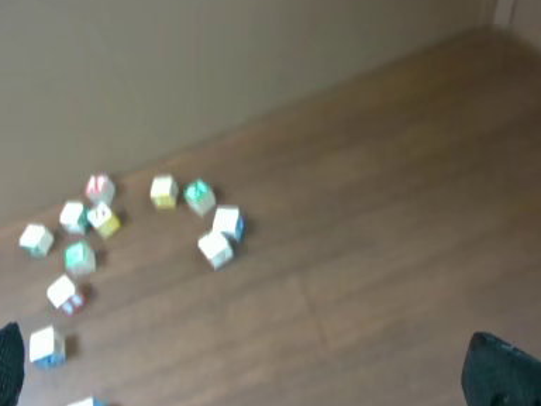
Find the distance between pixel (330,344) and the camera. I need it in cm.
Somewhere near 50.1 cm.

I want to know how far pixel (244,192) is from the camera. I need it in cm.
Its depth is about 65.3 cm.

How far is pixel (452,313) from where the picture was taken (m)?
Roughly 0.497 m.

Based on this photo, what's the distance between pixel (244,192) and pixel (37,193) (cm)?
About 32.5 cm, straight-line.

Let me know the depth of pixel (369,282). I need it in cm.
53.6 cm or so.

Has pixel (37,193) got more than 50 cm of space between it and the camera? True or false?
True

